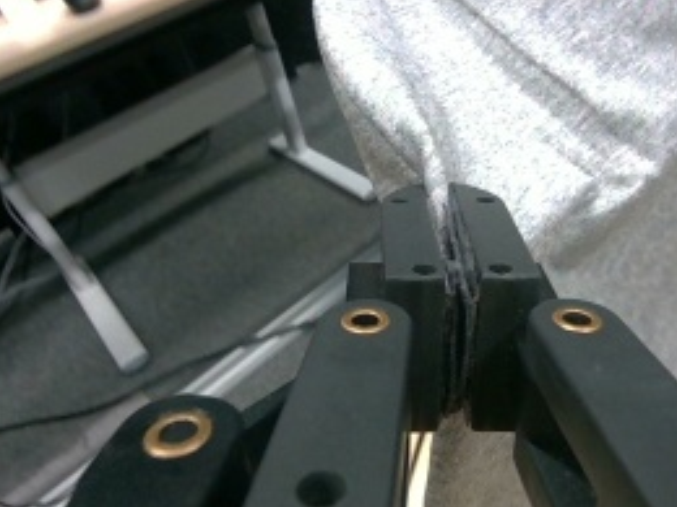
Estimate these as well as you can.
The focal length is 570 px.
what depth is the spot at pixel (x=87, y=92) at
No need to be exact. 1.8m
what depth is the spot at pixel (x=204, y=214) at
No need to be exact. 1.8m
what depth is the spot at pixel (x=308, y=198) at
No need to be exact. 1.7m
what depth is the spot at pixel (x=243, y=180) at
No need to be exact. 1.9m
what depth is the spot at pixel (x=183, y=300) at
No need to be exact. 1.5m
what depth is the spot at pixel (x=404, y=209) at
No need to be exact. 0.1m
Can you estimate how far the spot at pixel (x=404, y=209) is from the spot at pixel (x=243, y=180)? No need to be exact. 1.8m
